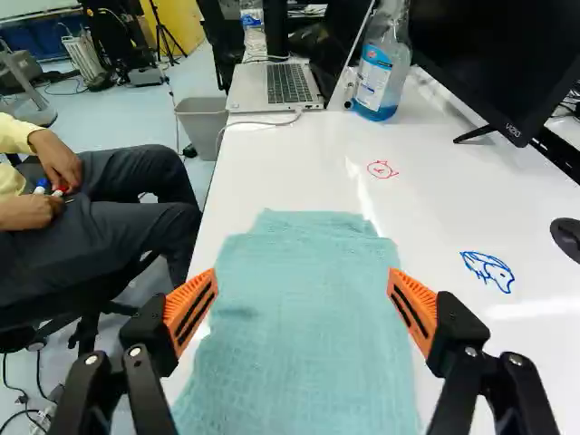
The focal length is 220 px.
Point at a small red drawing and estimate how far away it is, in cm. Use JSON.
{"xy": [382, 169], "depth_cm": 36.2}
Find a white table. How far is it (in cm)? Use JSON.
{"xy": [426, 223], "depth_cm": 28.9}
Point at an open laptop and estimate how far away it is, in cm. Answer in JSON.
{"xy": [288, 83], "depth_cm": 56.6}
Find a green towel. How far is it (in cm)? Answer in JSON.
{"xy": [300, 343], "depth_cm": 18.7}
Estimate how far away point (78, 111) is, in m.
2.239
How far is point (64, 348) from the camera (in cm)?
86.6
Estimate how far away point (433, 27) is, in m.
0.489
